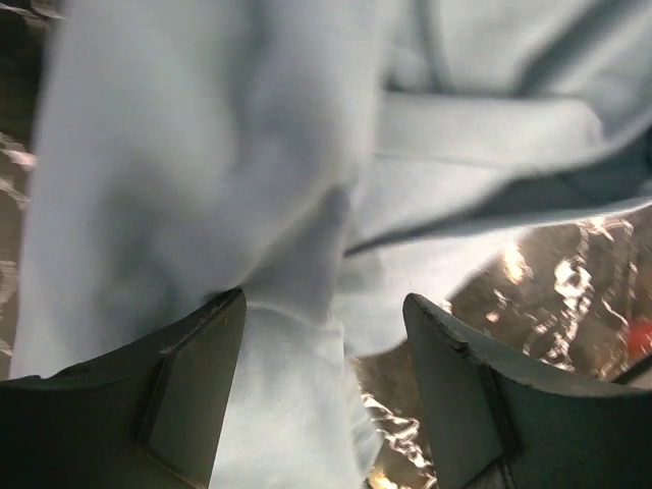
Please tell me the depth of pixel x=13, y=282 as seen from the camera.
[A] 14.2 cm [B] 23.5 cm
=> [A]
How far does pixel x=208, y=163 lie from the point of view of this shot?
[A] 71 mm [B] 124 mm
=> [B]
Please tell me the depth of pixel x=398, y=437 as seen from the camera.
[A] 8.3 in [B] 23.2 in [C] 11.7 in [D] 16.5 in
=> [C]
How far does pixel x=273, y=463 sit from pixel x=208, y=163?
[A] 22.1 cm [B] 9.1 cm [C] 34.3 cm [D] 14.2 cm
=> [D]
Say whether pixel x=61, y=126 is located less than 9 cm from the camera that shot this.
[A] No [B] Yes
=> [A]
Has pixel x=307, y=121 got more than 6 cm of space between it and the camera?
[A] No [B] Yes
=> [B]
